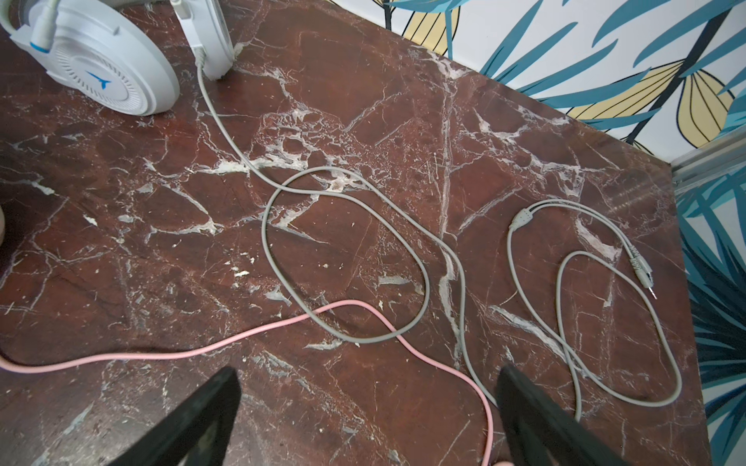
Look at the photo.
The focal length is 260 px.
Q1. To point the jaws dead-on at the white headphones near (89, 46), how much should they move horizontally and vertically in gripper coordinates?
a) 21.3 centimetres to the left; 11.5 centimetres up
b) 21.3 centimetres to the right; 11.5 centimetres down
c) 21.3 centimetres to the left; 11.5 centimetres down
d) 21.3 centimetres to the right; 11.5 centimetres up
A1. a

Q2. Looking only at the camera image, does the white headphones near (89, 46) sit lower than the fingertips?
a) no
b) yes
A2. a

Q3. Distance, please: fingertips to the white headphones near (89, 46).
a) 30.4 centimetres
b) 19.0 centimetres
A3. a

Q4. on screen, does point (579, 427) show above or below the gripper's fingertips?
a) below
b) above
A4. a

